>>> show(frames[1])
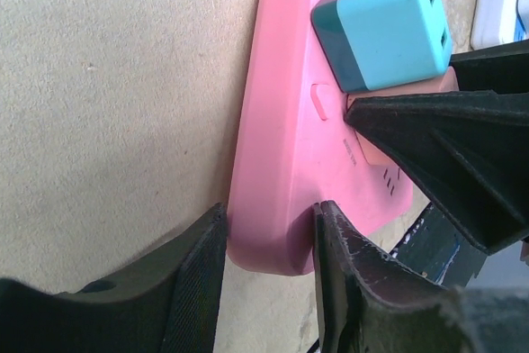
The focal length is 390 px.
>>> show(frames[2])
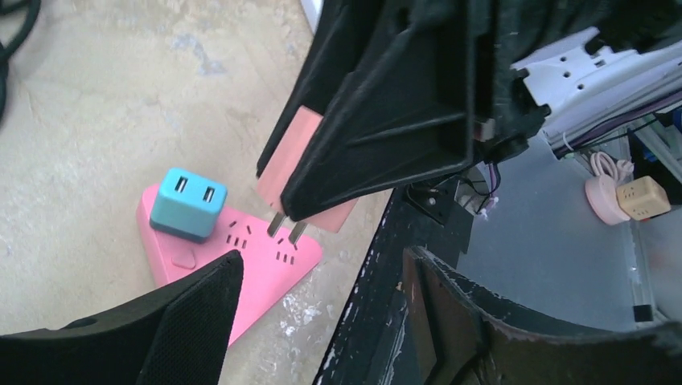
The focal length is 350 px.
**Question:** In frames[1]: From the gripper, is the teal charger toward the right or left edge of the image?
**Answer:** right

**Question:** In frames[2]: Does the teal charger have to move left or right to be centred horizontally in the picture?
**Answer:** right

